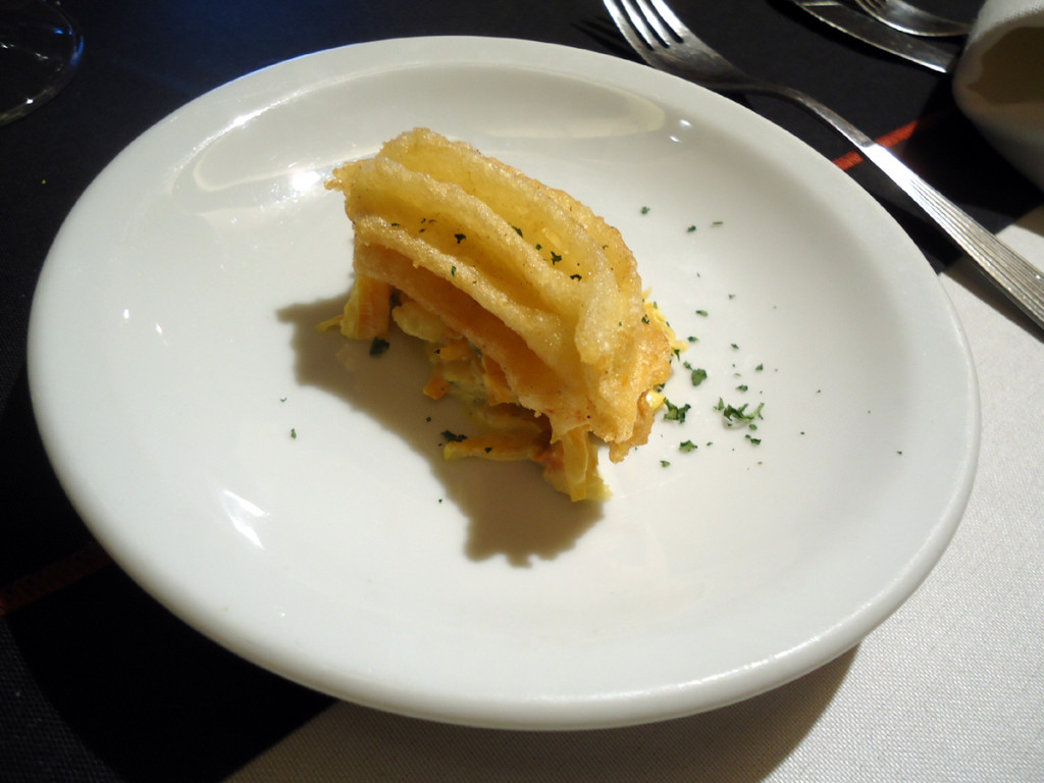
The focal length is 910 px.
Q1. Do you think the spot at [119, 429] or the spot at [992, 545] is closer to the camera?
A1. The spot at [119, 429] is closer.

Q2. Estimate the real-world distance between the white ceramic plate located at [482, 535] and the spot at [992, 545].
A2. Close to 11.3 cm.

Q3. Can you estimate how far the spot at [119, 429] is from the spot at [640, 509]?
A3. approx 10.2 cm

Q4. Tell me the distance from the camera to the spot at [640, 509].
A4. Estimated at 18.6 cm.

Q5. Checking: how far is the white ceramic plate located at [482, 535] from my camera right now?
A5. That's 18.0 cm.

Q6. Compute the depth of the spot at [797, 532] in camera coordinates.
A6. Maybe 17.4 cm.

